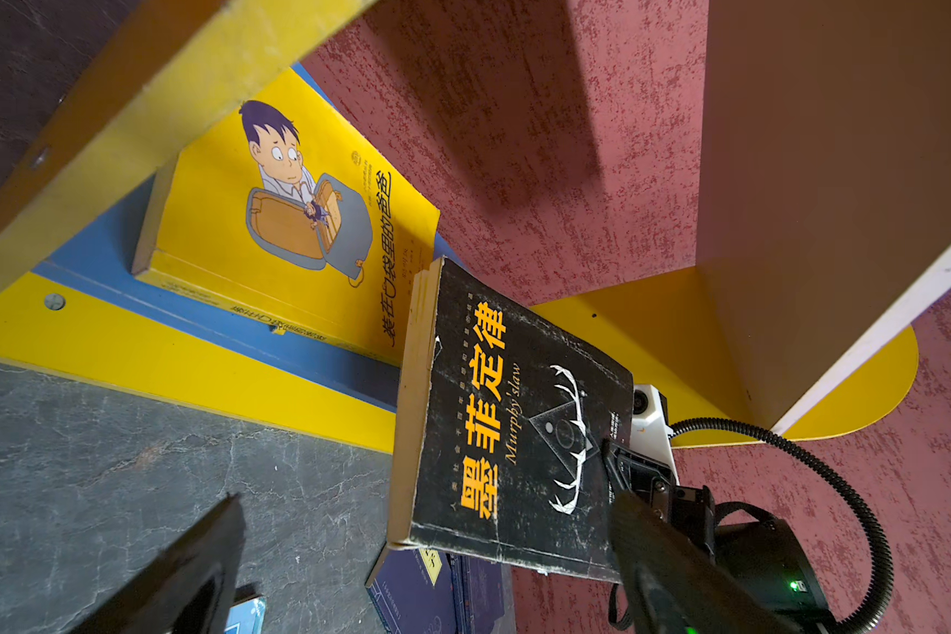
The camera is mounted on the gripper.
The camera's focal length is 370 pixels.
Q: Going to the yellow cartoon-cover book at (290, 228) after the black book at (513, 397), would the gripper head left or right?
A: Left
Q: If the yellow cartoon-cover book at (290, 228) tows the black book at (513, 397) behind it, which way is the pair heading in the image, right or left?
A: Left
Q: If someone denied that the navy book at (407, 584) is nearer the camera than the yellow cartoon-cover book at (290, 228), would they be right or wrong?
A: Right
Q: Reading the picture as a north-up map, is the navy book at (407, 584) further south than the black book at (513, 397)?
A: Yes
